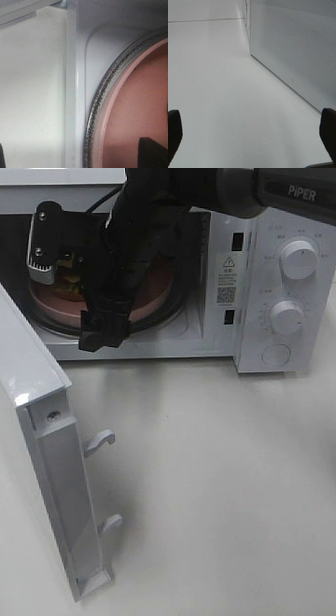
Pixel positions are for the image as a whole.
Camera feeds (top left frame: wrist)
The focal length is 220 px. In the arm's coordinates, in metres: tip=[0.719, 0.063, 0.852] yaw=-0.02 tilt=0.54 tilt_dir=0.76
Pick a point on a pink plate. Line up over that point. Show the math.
Pink plate: pixel (134, 124)
Where the gripper would land: (24, 131)
Error right in the picture ≈ 0.077 m
Error up in the picture ≈ 0.011 m
Picture right, in the arm's axes = (cos(yaw), sin(yaw)) = (cos(-0.02), sin(-0.02)) = (1.000, -0.020)
Picture up, in the arm's axes = (-sin(yaw), cos(yaw)) = (0.020, 1.000)
Move = error right × picture right + error up × picture up = 0.077 × (1.000, -0.020) + 0.011 × (0.020, 1.000) = (0.077, 0.009) m
New position = tip + move = (0.719, 0.063) + (0.077, 0.009) = (0.796, 0.072) m
Length of the move = √(0.077² + 0.009²) = 0.078 m
Lined up before the move (within 0.02 m)? 0.078 ≥ 0.02, so no
